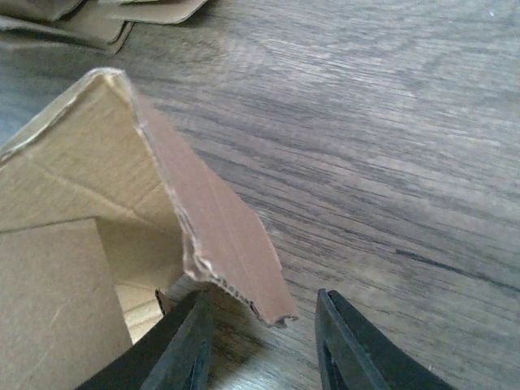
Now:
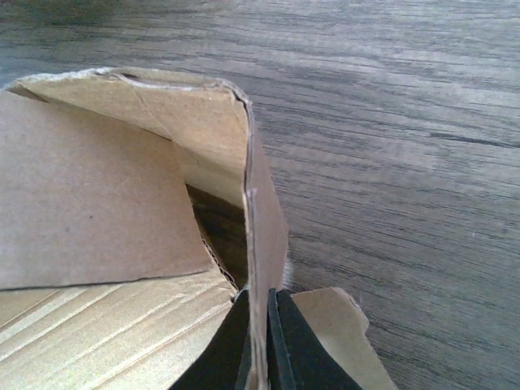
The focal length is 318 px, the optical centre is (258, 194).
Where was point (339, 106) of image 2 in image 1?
[309, 205]
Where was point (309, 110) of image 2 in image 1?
[279, 205]
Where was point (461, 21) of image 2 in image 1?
[436, 134]
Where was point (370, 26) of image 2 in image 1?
[348, 125]
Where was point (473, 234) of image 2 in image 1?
[429, 368]
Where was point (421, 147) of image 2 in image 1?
[385, 263]
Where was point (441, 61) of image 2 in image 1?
[413, 173]
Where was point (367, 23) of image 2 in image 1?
[345, 122]
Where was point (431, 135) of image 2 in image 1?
[396, 252]
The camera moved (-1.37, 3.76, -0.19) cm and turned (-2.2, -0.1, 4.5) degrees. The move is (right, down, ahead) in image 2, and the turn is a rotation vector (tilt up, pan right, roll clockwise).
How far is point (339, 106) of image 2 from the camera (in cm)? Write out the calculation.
In image 1: (309, 205)
Lens distortion: small
Without the rotation = (309, 205) rotated by (2.2, 0.1, -4.5) degrees = (310, 189)
Parallax in y = 189 − 106 = 83 px
Pixels from centre = 189 − 194 = -5 px
Depth = (focal length × move down − pixels from centre × move ahead) ÷ parallax = (318 × 3.76 − (-5) × (-0.19)) ÷ 83 = (1195.68 − 0.95) ÷ 83 = 1194.73 ÷ 83 = 14.4 cm
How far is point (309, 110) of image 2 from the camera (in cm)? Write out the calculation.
In image 1: (279, 205)
Lens distortion: small
Without the rotation = (279, 205) rotated by (2.2, 0.1, -4.5) degrees = (280, 191)
Parallax in y = 191 − 110 = 81 px
Pixels from centre = 191 − 194 = -3 px
Depth = (focal length × move down − pixels from centre × move ahead) ÷ parallax = (318 × 3.76 − (-3) × (-0.19)) ÷ 81 = (1195.68 − 0.57) ÷ 81 = 1195.11 ÷ 81 = 14.8 cm
